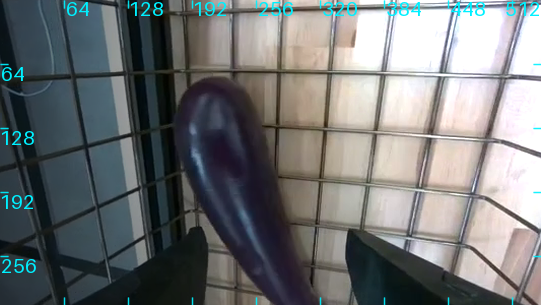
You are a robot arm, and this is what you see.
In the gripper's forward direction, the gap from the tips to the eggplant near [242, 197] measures 0.05 metres.
